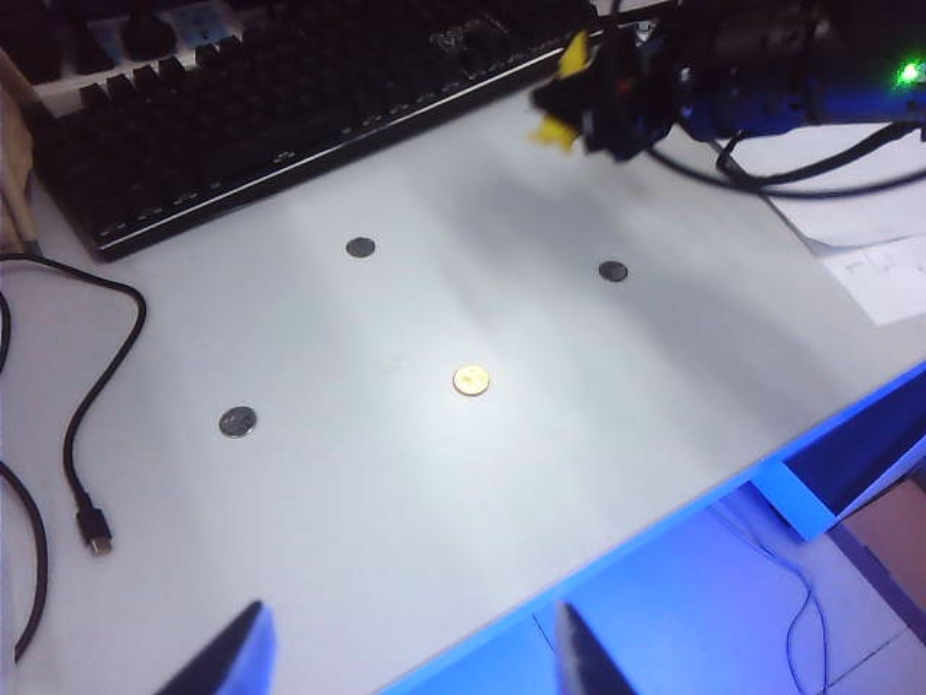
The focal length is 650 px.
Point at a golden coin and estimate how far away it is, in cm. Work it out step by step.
Location: (470, 380)
Edge pixels: (453, 380), (489, 380)
Apparent span = 489 - 453 = 36 px
Physical span: about 2.0 cm
Depth = focal length * physical span / apparent span = 650 * 2.0 / 36 = 36.1 cm
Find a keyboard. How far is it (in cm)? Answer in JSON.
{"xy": [171, 144], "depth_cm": 42.9}
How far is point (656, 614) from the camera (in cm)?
103.4
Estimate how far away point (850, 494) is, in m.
1.017
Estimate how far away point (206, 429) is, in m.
0.342
